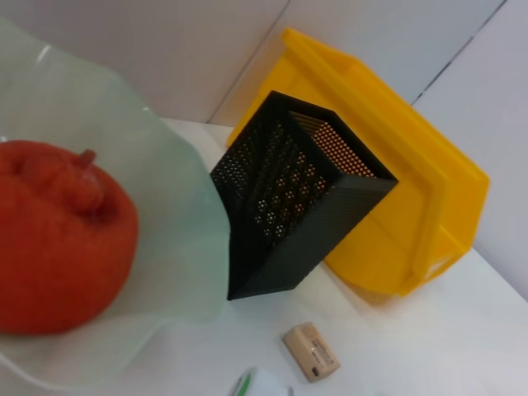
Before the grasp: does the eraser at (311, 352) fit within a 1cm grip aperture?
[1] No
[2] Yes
[1] No
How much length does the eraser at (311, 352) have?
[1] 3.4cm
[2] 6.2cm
[1] 3.4cm
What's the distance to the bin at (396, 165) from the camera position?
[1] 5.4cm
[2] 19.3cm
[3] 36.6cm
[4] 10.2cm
[3] 36.6cm
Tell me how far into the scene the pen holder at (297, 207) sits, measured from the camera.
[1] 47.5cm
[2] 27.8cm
[2] 27.8cm
